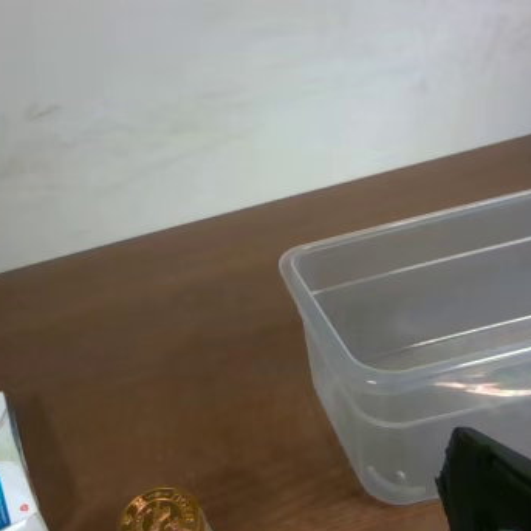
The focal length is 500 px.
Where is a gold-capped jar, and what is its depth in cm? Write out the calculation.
Pixel: (163, 528)
Edge pixels: (119, 522), (206, 522)
Span in pixels = 206 − 119 = 87 px
Physical span ≈ 3.9 cm
Distance from the camera = focal length × physical span / span in pixels = 500 × 3.9 / 87 = 22.4 cm
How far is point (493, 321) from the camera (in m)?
0.351
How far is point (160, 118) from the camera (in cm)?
57.4
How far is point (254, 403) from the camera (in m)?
0.344
